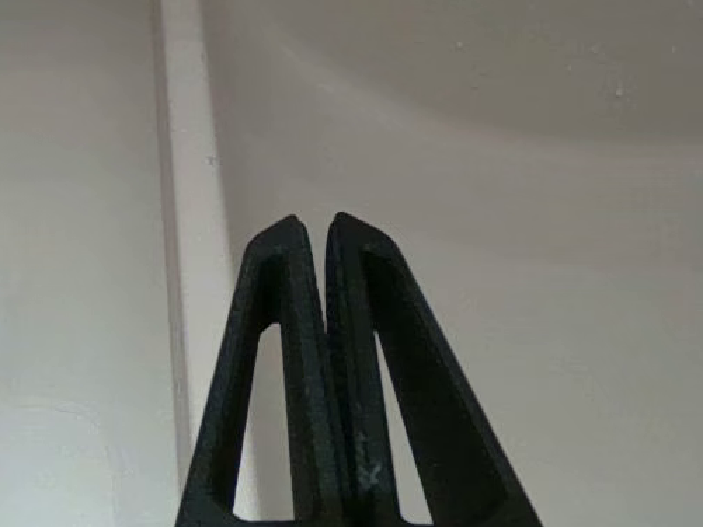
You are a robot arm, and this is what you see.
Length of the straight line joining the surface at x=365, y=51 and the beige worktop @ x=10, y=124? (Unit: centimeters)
~17.8 centimeters
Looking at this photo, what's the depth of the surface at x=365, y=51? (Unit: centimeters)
~46.3 centimeters
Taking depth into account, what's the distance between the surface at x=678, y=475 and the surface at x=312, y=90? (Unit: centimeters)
~24.2 centimeters
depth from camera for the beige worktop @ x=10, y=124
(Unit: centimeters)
~40.7 centimeters
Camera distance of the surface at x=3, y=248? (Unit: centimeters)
~35.6 centimeters
